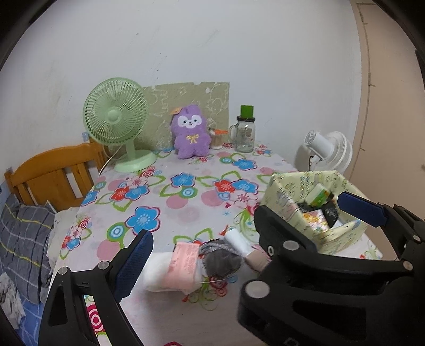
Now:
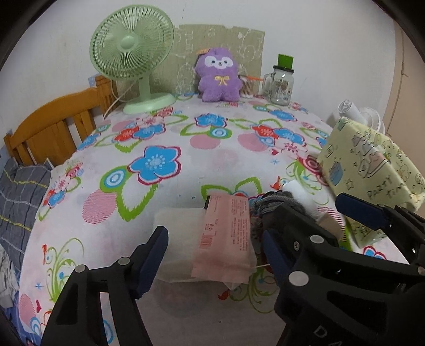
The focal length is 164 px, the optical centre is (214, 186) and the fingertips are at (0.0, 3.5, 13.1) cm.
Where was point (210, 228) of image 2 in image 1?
[173, 263]
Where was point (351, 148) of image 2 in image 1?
[276, 201]
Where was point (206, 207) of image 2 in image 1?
[173, 251]
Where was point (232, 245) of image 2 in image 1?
[184, 271]
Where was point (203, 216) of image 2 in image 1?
[171, 256]
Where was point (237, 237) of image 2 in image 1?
[187, 267]
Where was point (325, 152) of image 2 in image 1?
[264, 202]
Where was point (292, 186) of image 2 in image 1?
[231, 233]
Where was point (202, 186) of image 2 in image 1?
[174, 237]
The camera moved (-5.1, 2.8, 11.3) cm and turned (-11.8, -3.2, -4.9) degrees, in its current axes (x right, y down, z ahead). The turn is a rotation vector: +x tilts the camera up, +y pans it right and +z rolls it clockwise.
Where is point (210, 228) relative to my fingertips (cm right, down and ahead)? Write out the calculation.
Same point in image 1: (173, 263)
Lens distortion: too large to triangulate
Depth by eye ≈ 12.7 cm
Right of the camera = (x - centre x) × depth / focal length = (210 - 214) × 12.7 / 164 = -0.3 cm
Down from the camera = (y - centre y) × depth / focal length = (228 - 186) × 12.7 / 164 = 3.3 cm
Offset = (right, down, depth) - fingertips = (-0.3, 3.3, 12.7) - (0.0, 3.5, 13.1) = (-0.3, -0.2, -0.4) cm
Between the fingers? yes
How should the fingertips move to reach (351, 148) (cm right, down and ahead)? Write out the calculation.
Same point in image 1: (276, 201)
Lens distortion: too large to triangulate
Depth by eye ≈ 14.9 cm
Right of the camera ≈ 17.4 cm
Down from the camera ≈ -4.7 cm
Offset = (right, down, depth) - fingertips = (17.4, -4.7, 14.9) - (0.0, 3.5, 13.1) = (17.4, -8.2, 1.8) cm
Between the fingers? no
